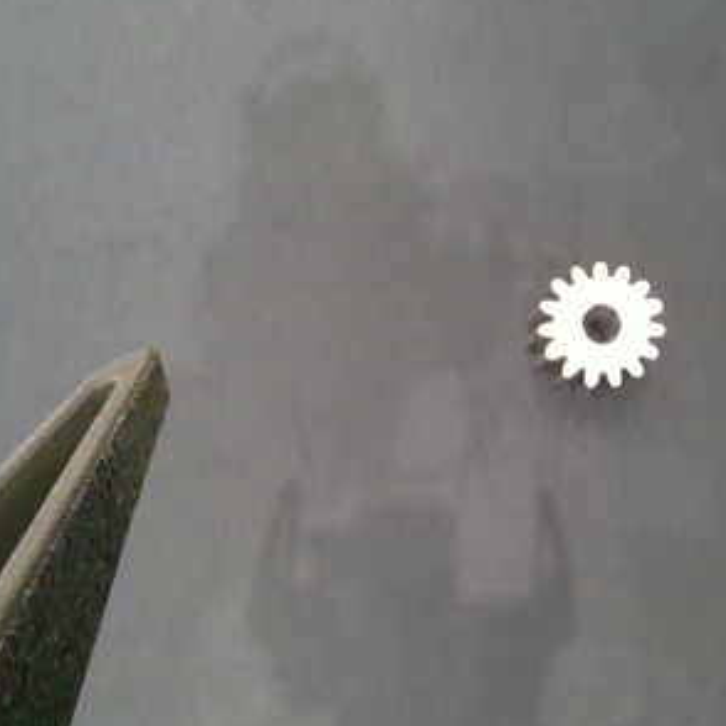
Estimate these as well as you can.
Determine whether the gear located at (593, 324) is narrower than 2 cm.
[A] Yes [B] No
B

